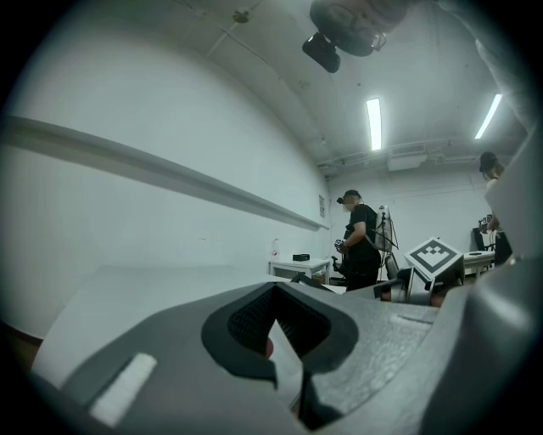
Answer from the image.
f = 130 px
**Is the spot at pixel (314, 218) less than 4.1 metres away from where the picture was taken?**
yes

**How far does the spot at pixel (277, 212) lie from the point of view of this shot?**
1.78 metres

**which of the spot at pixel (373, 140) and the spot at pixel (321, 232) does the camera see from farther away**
the spot at pixel (321, 232)

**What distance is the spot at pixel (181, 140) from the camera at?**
0.78 metres

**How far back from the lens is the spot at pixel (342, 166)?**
2.69 metres

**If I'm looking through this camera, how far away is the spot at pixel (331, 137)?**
2.37 metres

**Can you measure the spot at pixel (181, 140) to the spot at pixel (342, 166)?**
3.10 metres

